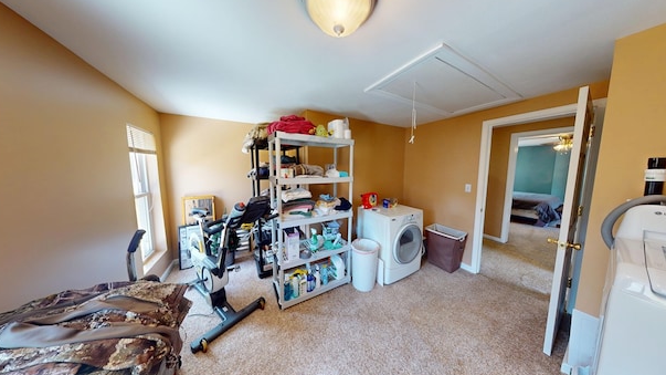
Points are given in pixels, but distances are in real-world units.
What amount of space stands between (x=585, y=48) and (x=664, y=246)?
1.25 m

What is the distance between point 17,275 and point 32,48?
115cm

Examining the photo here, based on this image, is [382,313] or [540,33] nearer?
[540,33]

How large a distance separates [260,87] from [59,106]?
121 cm

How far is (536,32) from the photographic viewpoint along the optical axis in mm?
1027

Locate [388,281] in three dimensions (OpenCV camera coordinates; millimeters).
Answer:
(695, 1130, 2307)

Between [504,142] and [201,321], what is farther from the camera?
[504,142]

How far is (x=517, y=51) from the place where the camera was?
1193 mm

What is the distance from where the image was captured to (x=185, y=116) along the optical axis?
2.68 metres

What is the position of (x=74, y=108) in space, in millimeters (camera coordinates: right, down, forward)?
(-1655, -511, 1297)

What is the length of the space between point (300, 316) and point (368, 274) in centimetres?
81

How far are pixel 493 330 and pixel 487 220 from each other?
2.77 m

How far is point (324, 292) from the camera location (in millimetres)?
2183

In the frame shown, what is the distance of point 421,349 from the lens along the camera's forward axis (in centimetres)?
152

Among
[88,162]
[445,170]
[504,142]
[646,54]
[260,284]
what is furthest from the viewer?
[504,142]

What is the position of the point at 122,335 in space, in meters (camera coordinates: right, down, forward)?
(-0.71, 0.50, 0.70)

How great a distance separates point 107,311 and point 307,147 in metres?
2.06

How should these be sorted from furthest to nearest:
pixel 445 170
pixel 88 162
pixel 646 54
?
pixel 445 170 > pixel 88 162 > pixel 646 54

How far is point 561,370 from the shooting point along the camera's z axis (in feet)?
4.30

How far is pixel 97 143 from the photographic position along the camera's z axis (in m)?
1.48

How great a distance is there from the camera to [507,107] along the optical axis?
83.5 inches

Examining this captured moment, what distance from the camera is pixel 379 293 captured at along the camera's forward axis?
2.17 m
